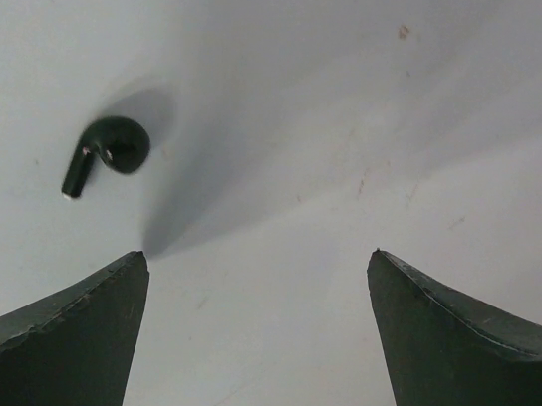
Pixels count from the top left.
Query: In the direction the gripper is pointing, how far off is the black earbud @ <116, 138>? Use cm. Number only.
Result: 0.8
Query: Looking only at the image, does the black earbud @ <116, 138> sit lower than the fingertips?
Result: no
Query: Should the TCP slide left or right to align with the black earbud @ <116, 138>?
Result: left
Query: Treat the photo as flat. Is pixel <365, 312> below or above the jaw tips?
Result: below
